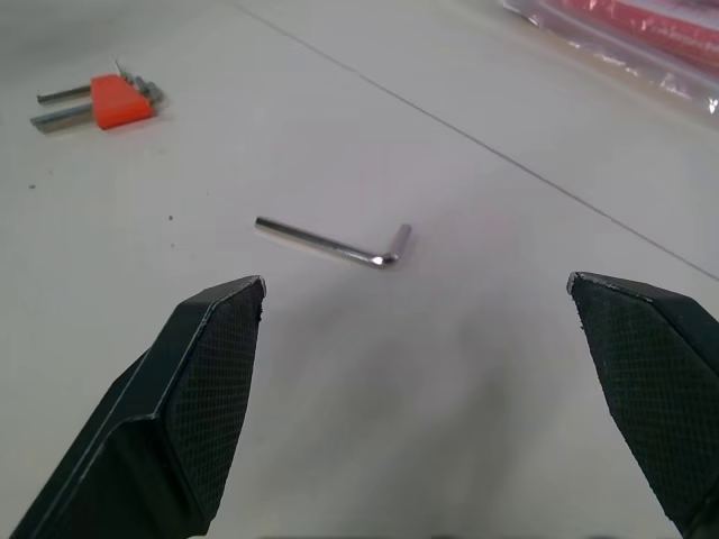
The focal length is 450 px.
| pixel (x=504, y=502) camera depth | 127 millimetres. |
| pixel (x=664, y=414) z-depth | 70 millimetres. |
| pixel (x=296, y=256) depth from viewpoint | 192 millimetres. |
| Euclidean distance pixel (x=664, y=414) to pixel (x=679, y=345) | 12 millimetres. |
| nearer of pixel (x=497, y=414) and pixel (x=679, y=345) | Pixel (x=679, y=345). |
